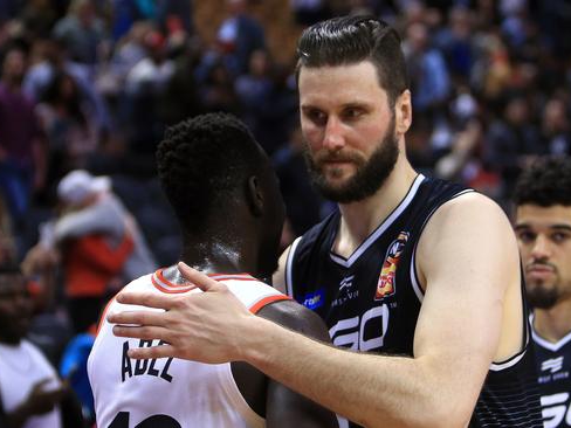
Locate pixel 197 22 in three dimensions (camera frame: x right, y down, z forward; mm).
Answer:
(-1426, -3089, 19249)

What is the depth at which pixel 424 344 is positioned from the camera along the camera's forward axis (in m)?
3.16

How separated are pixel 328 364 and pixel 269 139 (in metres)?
11.6

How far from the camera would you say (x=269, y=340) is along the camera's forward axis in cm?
299

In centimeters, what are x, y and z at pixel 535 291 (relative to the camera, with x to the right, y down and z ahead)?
(109, 34, 518)

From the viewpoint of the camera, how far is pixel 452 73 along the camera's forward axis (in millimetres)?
18642

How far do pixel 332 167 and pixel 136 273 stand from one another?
6.77 m

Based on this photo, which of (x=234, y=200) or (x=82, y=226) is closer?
(x=234, y=200)

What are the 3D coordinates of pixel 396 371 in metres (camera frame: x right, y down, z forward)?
(0.28, 0.40, 3.06)

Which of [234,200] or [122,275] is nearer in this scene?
[234,200]

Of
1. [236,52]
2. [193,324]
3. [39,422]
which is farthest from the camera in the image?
[236,52]

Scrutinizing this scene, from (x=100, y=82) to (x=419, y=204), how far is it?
12.8 m

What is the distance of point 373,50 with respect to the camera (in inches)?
146

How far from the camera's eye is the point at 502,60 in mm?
18471

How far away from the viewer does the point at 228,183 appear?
11.2 feet

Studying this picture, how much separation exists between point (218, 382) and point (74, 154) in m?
11.3

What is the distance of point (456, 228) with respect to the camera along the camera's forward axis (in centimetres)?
344

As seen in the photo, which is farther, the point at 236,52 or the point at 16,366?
the point at 236,52

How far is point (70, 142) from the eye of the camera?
14.4m

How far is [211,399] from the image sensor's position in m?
3.16

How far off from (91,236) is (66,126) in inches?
180

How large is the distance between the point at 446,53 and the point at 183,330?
16458 millimetres

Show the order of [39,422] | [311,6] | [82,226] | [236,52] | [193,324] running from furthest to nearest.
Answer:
1. [311,6]
2. [236,52]
3. [82,226]
4. [39,422]
5. [193,324]
